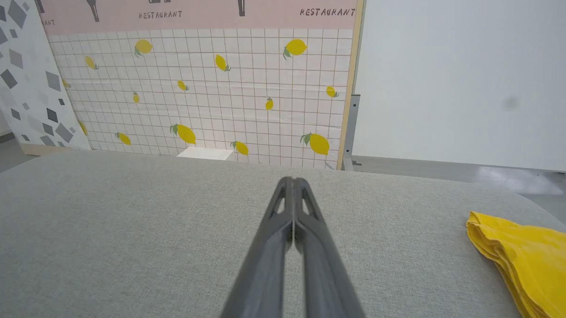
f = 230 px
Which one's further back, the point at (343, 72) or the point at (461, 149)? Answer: The point at (461, 149).
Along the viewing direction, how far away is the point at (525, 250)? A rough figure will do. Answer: 230 mm.
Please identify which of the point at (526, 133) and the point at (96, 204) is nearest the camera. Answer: The point at (96, 204).
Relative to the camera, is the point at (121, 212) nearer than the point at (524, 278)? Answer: No.
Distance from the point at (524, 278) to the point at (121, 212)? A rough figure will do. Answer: 472 mm.
